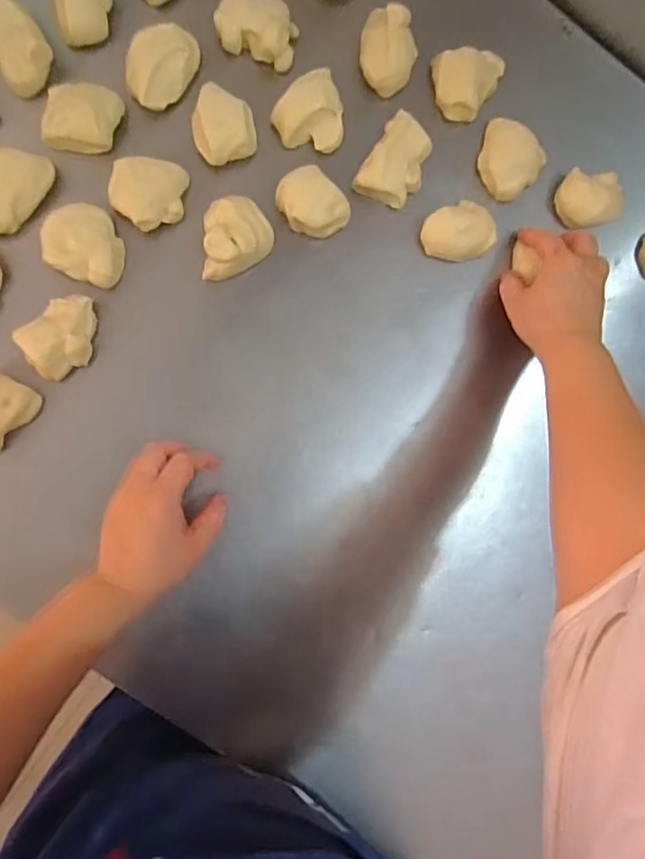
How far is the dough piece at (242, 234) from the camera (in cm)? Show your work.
Edges: (230, 196), (230, 278)
Physical size ≈ 7.6 cm
Size in pixels = 278 - 196 = 82 px
Focal length ≈ 570 px
Distance from the camera = focal length * physical size / size in pixels = 570 * 7.6 / 82 = 52.8 cm
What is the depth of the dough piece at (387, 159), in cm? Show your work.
Edges: (411, 114), (362, 195)
Physical size ≈ 8.9 cm
Size in pixels = sqrt((411 - 362)^2 + (195 - 114)^2) = 95 px
Distance from the camera = focal length * physical size / size in pixels = 570 * 8.9 / 95 = 53.4 cm
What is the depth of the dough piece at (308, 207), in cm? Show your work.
Edges: (291, 171), (332, 235)
Physical size ≈ 7.0 cm
Size in pixels = sqrt((332 - 291)^2 + (235 - 171)^2) = 76 px
Distance from the camera = focal length * physical size / size in pixels = 570 * 7.0 / 76 = 52.5 cm
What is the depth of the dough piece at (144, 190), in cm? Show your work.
Edges: (107, 188), (188, 188)
Physical size ≈ 7.2 cm
Size in pixels = 188 - 107 = 81 px
Distance from the camera = focal length * physical size / size in pixels = 570 * 7.2 / 81 = 50.7 cm
